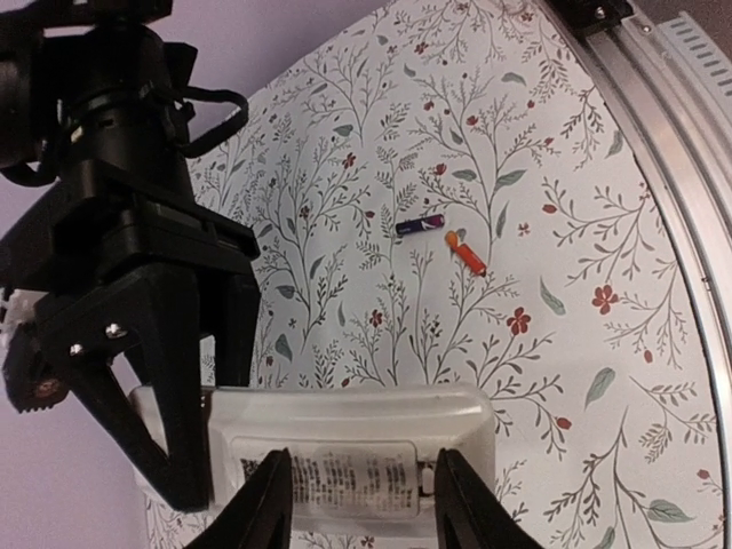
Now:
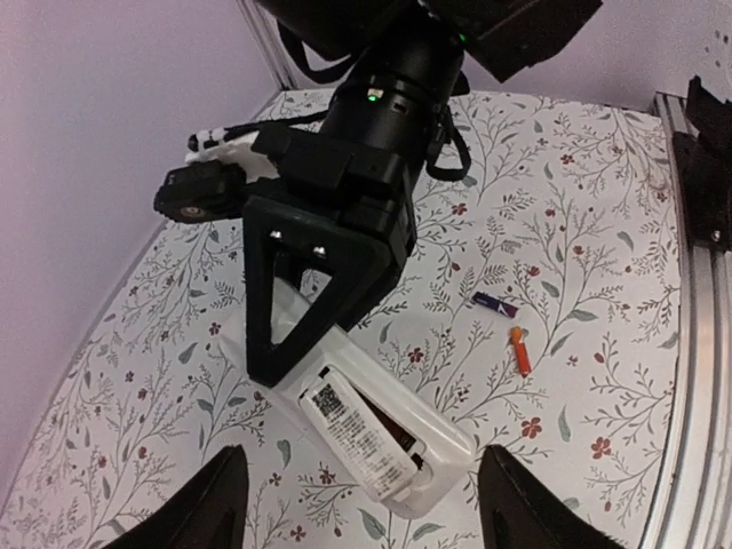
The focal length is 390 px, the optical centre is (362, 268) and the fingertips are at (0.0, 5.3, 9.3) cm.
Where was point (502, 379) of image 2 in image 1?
[464, 291]
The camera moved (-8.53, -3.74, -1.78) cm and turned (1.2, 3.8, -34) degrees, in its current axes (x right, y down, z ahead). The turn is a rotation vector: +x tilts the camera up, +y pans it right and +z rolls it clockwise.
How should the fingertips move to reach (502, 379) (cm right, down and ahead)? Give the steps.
Match in image 1: (464, 291)
Lens distortion: too large to triangulate
Estimated depth ≈ 31.2 cm
Right of the camera ≈ 12.0 cm
Down from the camera ≈ 9.5 cm
From the fingertips = (right, down, depth) − fingertips = (12.0, 9.5, 31.2) − (0.0, 5.3, 9.3) = (12.0, 4.2, 21.9) cm
Would the fingertips close on that exact spot? no
